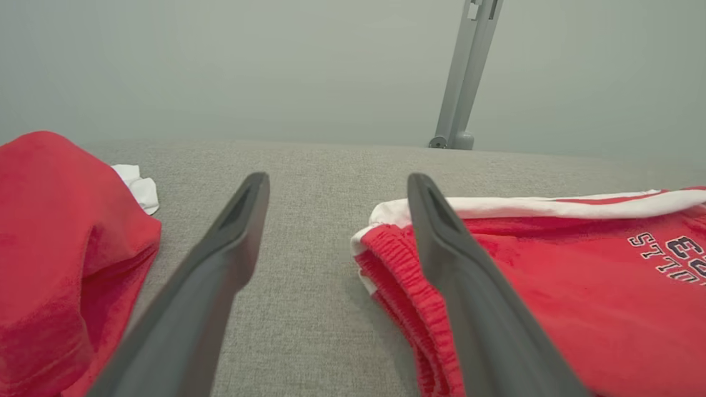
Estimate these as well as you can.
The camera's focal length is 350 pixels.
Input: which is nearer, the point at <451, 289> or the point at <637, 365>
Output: point at <451, 289>
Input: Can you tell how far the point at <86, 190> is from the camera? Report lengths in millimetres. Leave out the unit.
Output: 175
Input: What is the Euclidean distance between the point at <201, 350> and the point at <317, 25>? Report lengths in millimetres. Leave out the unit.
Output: 604
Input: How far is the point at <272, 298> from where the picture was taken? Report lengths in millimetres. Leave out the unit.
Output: 212
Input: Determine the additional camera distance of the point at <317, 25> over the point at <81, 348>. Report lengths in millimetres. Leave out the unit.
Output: 418
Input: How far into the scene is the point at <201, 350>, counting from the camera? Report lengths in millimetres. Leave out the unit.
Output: 63
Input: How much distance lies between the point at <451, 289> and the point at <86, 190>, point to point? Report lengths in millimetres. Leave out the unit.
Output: 191
